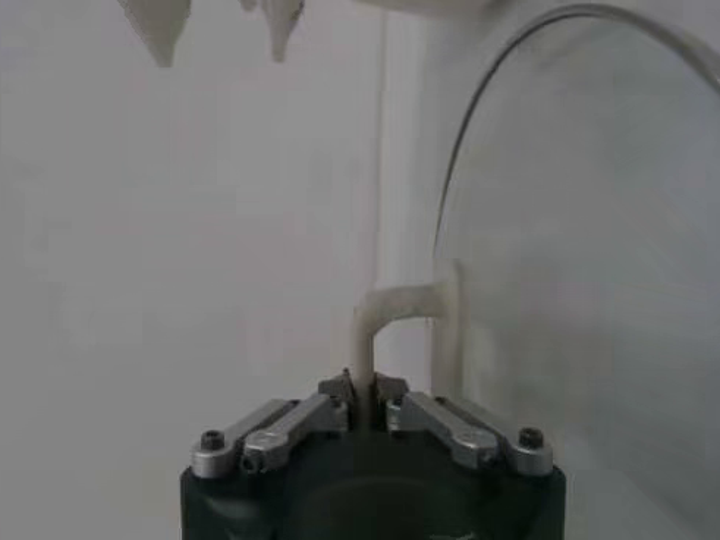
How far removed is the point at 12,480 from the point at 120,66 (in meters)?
0.472

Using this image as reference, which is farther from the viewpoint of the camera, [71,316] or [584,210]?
[71,316]

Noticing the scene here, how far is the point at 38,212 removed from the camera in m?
0.506

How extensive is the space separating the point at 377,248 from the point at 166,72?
31.7 cm

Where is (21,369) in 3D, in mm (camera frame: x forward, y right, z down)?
(501, -370, 108)

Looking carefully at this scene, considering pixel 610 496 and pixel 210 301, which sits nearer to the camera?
pixel 610 496

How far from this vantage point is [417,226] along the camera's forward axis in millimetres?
465

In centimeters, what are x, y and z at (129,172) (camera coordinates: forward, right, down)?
(52.8, -25.9, -10.9)

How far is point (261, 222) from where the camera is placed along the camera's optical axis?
563 millimetres

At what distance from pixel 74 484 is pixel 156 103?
43.8cm

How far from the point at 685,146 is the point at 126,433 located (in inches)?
22.26

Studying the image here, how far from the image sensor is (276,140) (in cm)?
56.7

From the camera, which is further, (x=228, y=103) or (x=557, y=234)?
(x=228, y=103)

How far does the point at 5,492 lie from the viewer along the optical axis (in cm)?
49.8

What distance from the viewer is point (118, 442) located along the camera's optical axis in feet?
1.723

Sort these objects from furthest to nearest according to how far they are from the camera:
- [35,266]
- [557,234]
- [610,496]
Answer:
[35,266] → [557,234] → [610,496]

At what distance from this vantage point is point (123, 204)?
1.728ft

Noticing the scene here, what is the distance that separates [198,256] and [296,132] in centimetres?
18.5

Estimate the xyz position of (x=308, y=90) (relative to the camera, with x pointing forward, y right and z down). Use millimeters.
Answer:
(573, -62, -212)

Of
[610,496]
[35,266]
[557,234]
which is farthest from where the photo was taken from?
[35,266]

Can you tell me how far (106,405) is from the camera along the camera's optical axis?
522mm

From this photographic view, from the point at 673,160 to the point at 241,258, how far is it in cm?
45.9

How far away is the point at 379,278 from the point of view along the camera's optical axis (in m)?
0.595
